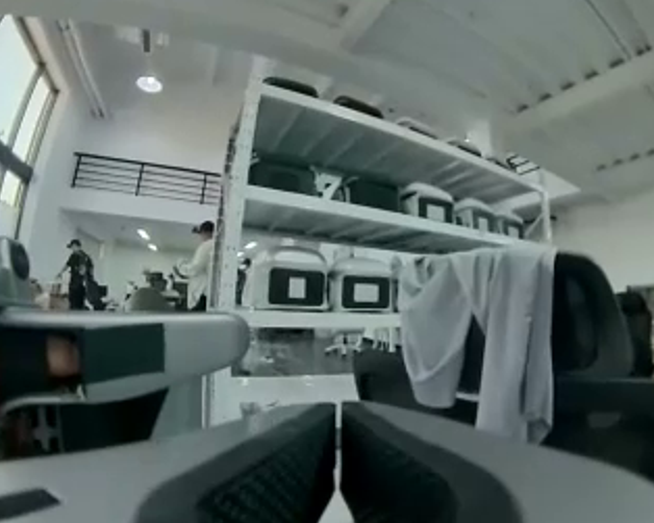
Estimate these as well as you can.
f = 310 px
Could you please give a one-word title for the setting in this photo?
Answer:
Workshop
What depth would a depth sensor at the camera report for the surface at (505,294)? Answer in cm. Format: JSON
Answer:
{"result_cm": 30.2}
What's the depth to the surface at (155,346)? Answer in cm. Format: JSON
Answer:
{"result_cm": 11.4}
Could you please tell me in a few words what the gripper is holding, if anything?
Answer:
Nothing, it's empty
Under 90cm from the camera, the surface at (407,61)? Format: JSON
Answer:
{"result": false}
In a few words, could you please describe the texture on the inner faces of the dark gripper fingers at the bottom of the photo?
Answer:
Ridged, grid-like texture
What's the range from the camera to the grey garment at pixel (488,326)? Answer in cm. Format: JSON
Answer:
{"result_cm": 30.6}
